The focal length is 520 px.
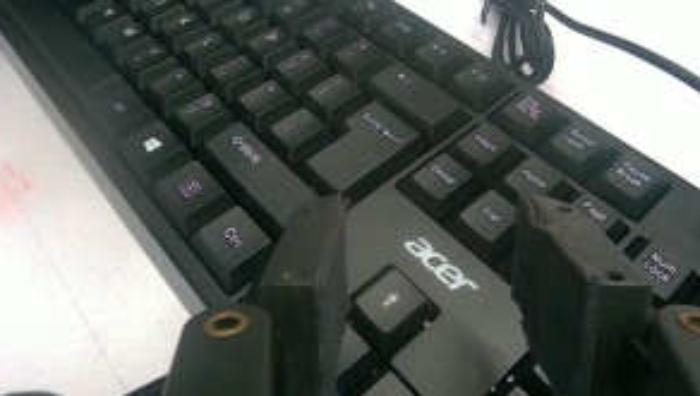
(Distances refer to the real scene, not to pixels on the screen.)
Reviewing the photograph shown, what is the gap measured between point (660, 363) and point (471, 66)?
0.136 m

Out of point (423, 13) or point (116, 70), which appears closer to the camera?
point (116, 70)

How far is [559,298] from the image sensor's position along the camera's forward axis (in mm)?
79

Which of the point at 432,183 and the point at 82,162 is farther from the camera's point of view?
the point at 82,162

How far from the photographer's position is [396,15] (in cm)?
20.5

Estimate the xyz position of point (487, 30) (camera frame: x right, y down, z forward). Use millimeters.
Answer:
(62, -76, 232)

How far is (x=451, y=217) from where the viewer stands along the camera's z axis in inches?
5.82

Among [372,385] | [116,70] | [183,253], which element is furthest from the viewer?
[116,70]

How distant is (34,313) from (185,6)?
0.436 ft

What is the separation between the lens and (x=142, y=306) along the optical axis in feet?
0.511

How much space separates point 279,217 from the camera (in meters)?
0.148

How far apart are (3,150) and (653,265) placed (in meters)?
0.220

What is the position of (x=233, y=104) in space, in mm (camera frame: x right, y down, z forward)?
(-39, -32, 181)

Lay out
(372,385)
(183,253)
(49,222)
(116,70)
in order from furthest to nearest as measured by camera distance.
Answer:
(116,70) → (49,222) → (183,253) → (372,385)

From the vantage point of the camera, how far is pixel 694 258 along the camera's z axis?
0.132 metres

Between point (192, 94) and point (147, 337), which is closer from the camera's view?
point (147, 337)

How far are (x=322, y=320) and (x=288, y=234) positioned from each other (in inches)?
0.75

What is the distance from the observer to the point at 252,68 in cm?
18.8

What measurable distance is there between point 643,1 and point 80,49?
0.249 m

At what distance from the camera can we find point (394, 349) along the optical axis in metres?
0.126

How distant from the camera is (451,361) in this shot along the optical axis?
123 mm

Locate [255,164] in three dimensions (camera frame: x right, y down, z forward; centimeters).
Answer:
(-2.8, -1.0, 16.1)

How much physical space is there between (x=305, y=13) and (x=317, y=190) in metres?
0.084
